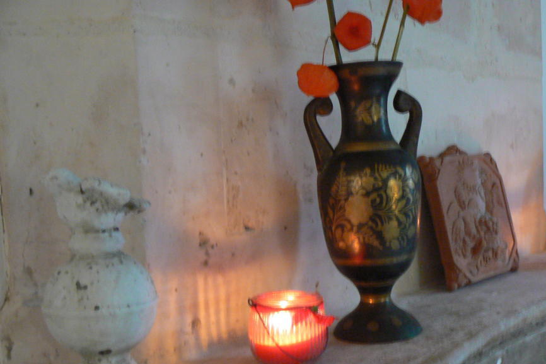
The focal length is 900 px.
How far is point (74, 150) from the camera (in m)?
0.94
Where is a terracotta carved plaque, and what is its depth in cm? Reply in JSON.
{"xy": [468, 216], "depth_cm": 131.3}
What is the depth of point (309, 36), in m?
1.11
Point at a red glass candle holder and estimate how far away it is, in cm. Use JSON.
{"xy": [288, 327], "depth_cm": 94.6}
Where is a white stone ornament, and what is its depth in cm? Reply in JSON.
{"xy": [100, 304], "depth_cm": 83.1}
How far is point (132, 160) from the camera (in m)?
0.95
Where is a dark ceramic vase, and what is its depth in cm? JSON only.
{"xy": [369, 197], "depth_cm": 99.5}
